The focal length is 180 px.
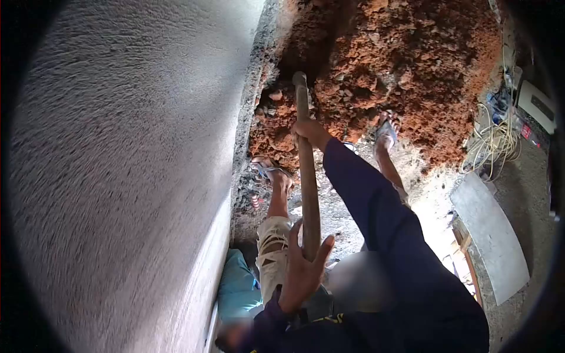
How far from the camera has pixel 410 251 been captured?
184 millimetres

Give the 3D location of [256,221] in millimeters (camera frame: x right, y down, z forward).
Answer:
(-200, 313, 1185)

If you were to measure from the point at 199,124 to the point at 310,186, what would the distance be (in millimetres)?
258

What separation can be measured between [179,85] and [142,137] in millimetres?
93

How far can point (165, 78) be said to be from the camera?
163 millimetres

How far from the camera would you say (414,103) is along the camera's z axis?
578 millimetres

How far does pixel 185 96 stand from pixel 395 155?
3.017 feet

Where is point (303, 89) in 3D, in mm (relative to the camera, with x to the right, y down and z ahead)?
(62, -301, 588)

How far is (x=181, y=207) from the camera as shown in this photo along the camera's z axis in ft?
1.05

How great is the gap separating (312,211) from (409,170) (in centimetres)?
85.6

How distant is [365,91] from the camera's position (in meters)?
0.66

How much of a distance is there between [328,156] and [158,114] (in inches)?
13.06

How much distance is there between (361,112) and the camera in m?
0.67

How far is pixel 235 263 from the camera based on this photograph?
1119mm

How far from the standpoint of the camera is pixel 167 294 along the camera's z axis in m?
0.27

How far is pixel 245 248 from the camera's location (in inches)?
52.10

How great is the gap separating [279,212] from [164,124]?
0.60 meters

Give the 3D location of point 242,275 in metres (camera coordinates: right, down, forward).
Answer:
(-0.298, 0.691, 1.082)
